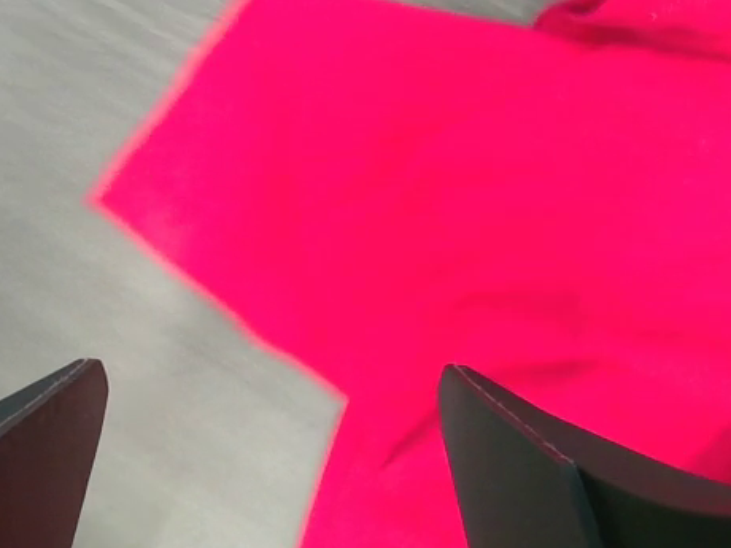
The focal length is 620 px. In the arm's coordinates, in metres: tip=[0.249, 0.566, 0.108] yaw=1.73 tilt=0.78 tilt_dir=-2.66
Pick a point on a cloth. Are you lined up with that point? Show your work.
Cloth: pixel (406, 189)
Going straight down, the gripper lands at: (338, 321)
Error right in the picture ≈ 0.023 m
Error up in the picture ≈ 0.047 m
Picture right, in the arm's axes = (cos(yaw), sin(yaw)) = (cos(1.73), sin(1.73)) = (-0.159, 0.987)
Picture up, in the arm's axes = (-sin(yaw), cos(yaw)) = (-0.987, -0.159)
Move = error right × picture right + error up × picture up = 0.023 × (-0.159, 0.987) + 0.047 × (-0.987, -0.159) = (-0.050, 0.015) m
Target = tip + move = (0.249, 0.566) + (-0.050, 0.015) = (0.199, 0.581) m
Distance to move = √((-0.050)² + 0.015²) = 0.052 m
Lined up (within 0.02 m)? 0.052 ≥ 0.02, so no
